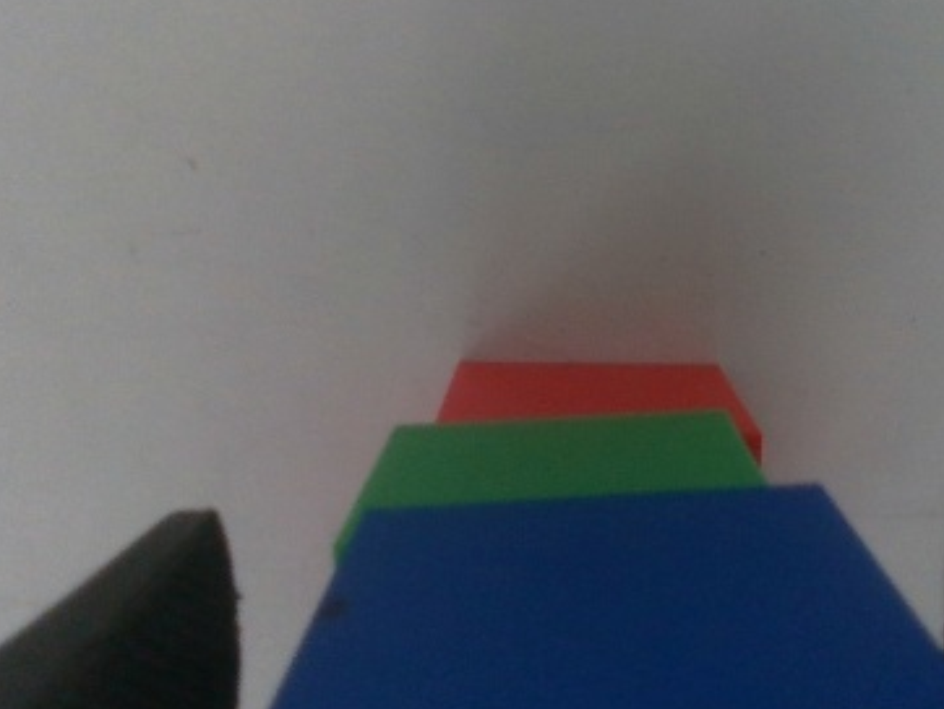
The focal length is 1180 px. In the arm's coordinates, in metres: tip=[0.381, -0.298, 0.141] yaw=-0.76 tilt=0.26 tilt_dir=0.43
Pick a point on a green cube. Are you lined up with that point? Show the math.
Green cube: pixel (501, 462)
Spot straight below the gripper: (607, 591)
Offset right in the picture ~ -0.009 m
Offset up in the picture ~ 0.001 m
Picture right, in the arm's axes = (cos(yaw), sin(yaw)) = (cos(-0.76), sin(-0.76)) = (0.725, -0.689)
Picture up, in the arm's axes = (-sin(yaw), cos(yaw)) = (0.689, 0.725)
Move = offset right * picture right + offset up * picture up = -0.009 * (0.725, -0.689) + 0.001 * (0.689, 0.725) = (-0.006, 0.007) m
New position = tip + move = (0.381, -0.298) + (-0.006, 0.007) = (0.375, -0.291) m
Distance to move = sqrt((-0.006)**2 + 0.007**2) = 0.009 m
Lined up (within 0.02 m)? 0.009 < 0.02, so yes
